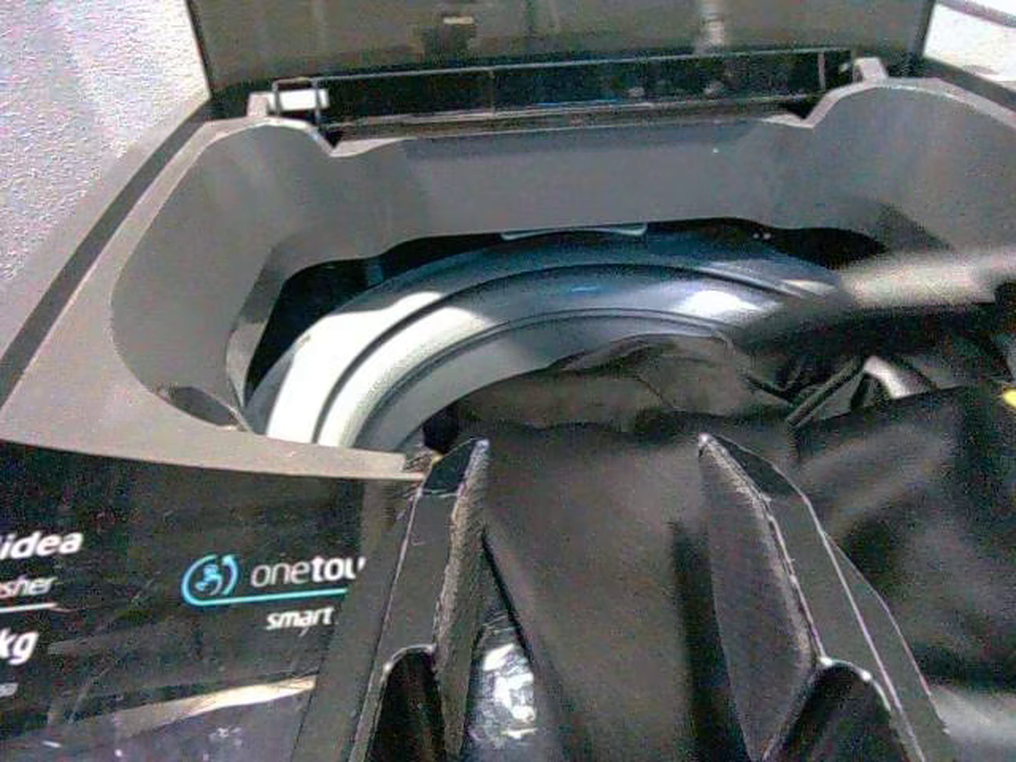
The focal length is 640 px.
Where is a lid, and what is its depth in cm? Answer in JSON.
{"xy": [256, 43], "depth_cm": 35.4}
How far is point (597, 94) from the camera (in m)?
0.377
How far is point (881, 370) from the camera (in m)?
0.390
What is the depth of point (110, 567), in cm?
13.1
